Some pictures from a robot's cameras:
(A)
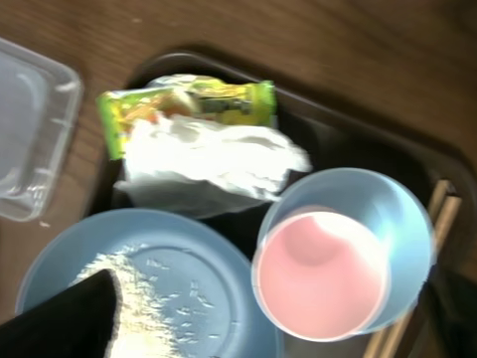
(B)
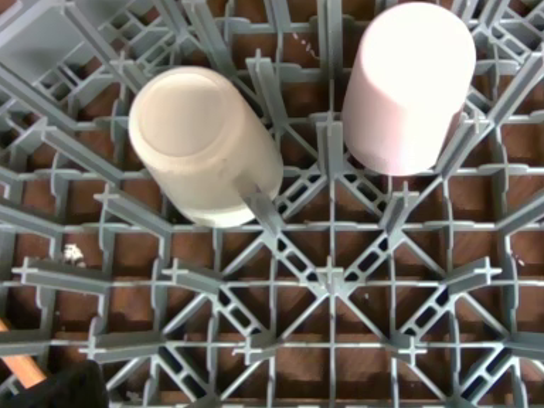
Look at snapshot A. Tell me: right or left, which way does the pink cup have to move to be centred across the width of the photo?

Left.

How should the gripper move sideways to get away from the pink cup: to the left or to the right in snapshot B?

Left.

